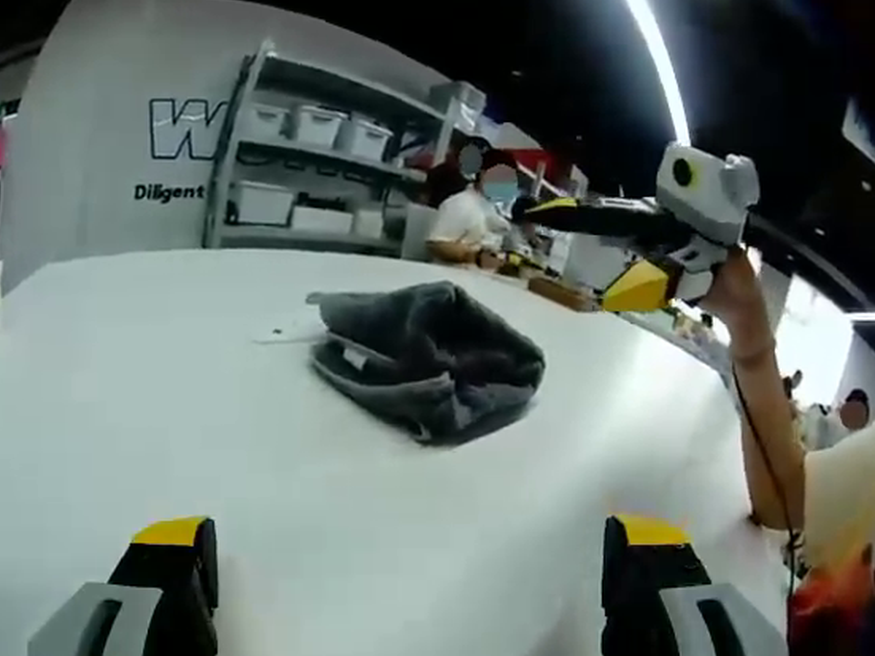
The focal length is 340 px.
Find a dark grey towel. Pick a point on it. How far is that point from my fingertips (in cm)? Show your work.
Where the fingertips would meet: at (402, 505), depth ≈ 12.4 cm
Dark grey towel: at (421, 355), depth ≈ 23.5 cm
Ahead = object depth − fingertip depth = 23.5 − 12.4 = 11.1 cm
Right of the fingertips ≈ 1.1 cm
Down from the fingertips ≈ -6.4 cm
Total distance = √(ahead² + right² + down²) = √(11.1² + 1.1² + (-6.4)²) = 12.9 cm
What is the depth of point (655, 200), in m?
0.211
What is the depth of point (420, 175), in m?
2.197
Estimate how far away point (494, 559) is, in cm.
15.4
